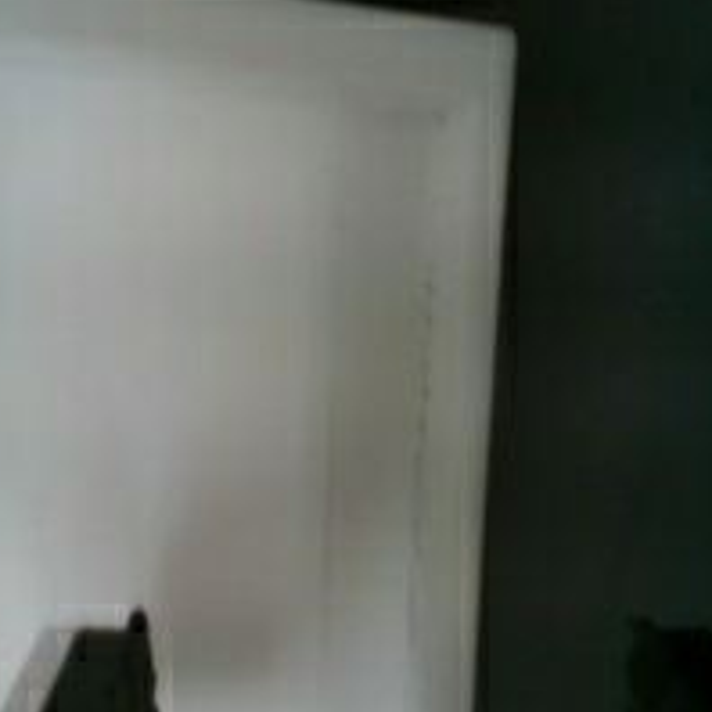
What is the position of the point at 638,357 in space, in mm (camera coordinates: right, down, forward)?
(90, 0, 183)

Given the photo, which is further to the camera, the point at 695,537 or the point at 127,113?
the point at 695,537

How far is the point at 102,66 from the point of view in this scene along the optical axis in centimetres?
15.6

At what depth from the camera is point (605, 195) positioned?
0.177 m

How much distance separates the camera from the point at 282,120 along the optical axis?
6.27 inches

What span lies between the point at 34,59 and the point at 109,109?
21 mm

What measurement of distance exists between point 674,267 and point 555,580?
6.7 centimetres

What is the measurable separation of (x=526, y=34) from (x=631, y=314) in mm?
60

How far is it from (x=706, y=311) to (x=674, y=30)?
51 millimetres

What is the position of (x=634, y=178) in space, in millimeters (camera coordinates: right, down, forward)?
(86, -31, 177)

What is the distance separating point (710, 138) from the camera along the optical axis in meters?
0.177

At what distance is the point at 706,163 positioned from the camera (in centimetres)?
17.8

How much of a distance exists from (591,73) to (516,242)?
0.036m

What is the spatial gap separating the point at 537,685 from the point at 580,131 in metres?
0.102

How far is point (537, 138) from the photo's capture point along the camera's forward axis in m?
0.173

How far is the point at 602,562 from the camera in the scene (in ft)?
0.619

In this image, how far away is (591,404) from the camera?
0.600ft

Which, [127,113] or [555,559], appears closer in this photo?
[127,113]

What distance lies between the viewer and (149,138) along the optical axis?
0.158m

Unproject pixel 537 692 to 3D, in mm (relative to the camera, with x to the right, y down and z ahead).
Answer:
(61, 63, 190)
